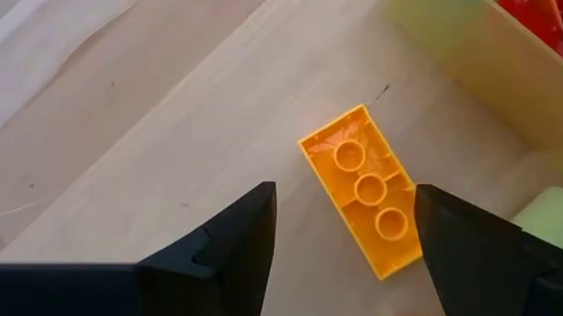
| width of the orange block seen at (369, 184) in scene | 31 millimeters. |
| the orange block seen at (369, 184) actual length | 64 millimeters. |
